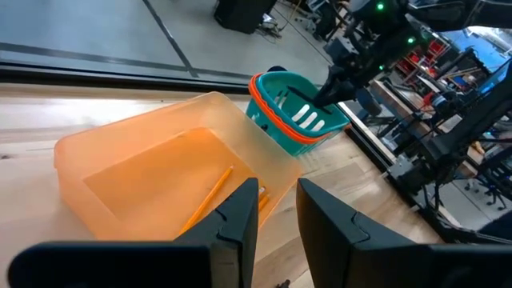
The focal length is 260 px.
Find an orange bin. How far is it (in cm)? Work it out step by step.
Position in the image: (141, 166)
Edge pixels: (72, 209), (278, 146)
Size in pixels = √((278 - 72)² + (209 - 146)²) = 215 px
Physical size ≈ 26.9 cm
Depth = focal length × physical size / size in pixels = 260 × 26.9 / 215 = 32.5 cm
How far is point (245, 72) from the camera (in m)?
2.836
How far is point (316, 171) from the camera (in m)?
0.538
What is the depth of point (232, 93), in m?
0.570
